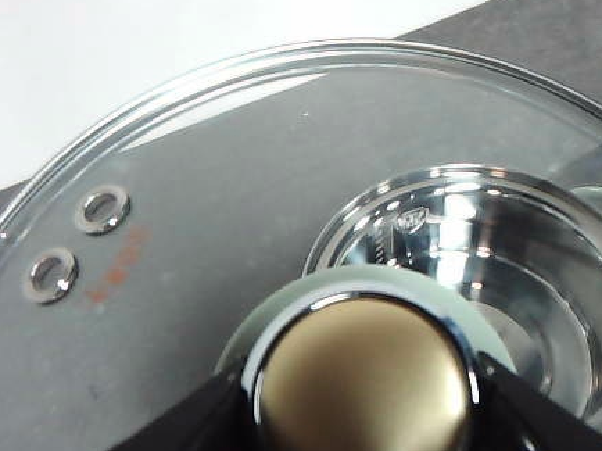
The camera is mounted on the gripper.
Question: farther from camera: point x=547, y=54 or the open pot at x=519, y=283?
A. point x=547, y=54 B. the open pot at x=519, y=283
Answer: A

Question: What is the distance between the camera and point x=233, y=25?
A. 48.3 in B. 27.8 in C. 16.0 in D. 9.2 in
Answer: B

Question: In three-dimensional space, how far apart are the open pot at x=519, y=283 and point x=290, y=347?
A. 17.1 in B. 10.6 in
Answer: A

Question: Quick one: point x=556, y=150 or point x=290, y=347, which is farther out from the camera?
A. point x=290, y=347 B. point x=556, y=150
Answer: B

Question: Point x=291, y=86 — depth?
A. 62.8 in B. 15.1 in C. 30.8 in D. 128.3 in
Answer: C

Question: Depth of point x=366, y=118 from the viewer?
A. 103.8 in B. 54.6 in C. 28.8 in D. 197.1 in
Answer: C

Question: What's the range from the camera to point x=168, y=188?
A. 46.0 in B. 27.7 in
Answer: B

